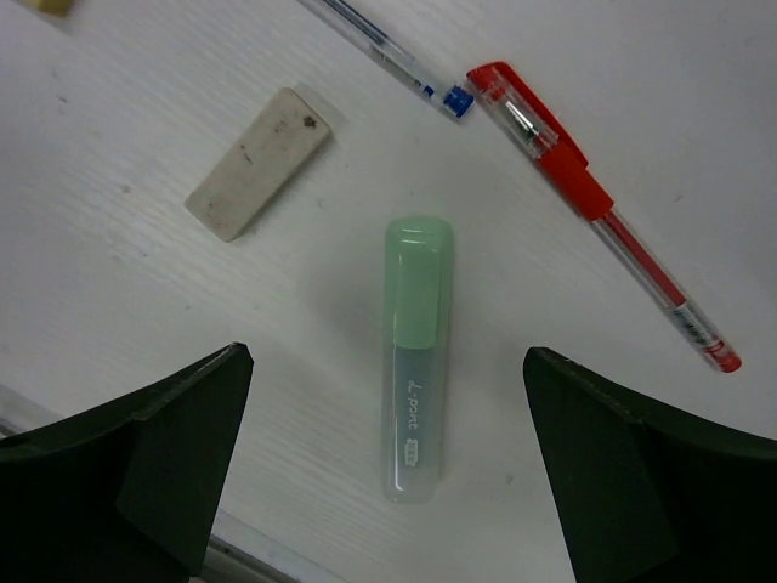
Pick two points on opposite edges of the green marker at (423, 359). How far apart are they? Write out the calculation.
Actual size ≈ 2.4 cm
Opposite edges: (385, 359), (446, 360)
Apparent size = √((446 - 385)² + (360 - 359)²) = 61 px
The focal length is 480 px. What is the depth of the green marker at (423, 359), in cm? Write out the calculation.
Depth = focal length · actual size / apparent size = 480 · 2.4 / 61 = 18.9 cm
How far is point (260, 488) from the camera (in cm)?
21.3
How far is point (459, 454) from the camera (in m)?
0.203
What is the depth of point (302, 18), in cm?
15.4
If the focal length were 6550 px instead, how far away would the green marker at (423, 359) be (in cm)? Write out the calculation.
Depth = focal length · actual size / apparent size = 6550 · 2.4 / 61 = 257.7 cm
